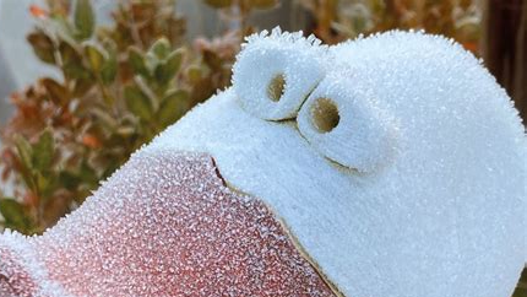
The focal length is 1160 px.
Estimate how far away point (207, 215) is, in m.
0.32
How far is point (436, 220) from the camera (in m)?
0.31
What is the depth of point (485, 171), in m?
0.32
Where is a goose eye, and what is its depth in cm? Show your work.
Position in the image: (347, 125)
Opposite edges: (309, 96), (390, 158)
Apparent size = √((390 − 309)² + (158 − 96)²) = 102 px
Real size ≈ 2.6 cm
Distance = focal length × real size / apparent size = 1160 × 2.6 / 102 = 29.6 cm
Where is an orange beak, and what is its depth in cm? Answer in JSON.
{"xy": [179, 292], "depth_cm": 31.2}
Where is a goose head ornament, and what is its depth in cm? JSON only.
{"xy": [293, 232], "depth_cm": 30.9}
